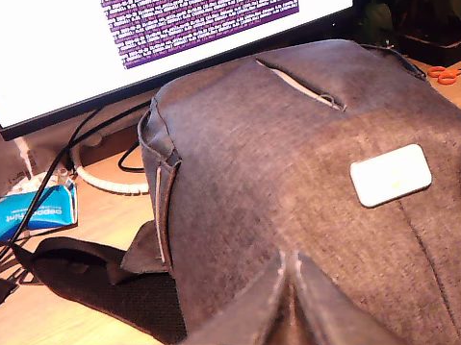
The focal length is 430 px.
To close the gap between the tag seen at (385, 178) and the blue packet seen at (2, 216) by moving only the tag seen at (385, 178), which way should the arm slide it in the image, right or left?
Left.
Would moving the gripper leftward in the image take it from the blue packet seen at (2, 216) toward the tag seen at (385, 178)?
No.
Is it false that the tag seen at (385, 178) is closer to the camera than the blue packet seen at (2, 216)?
No.
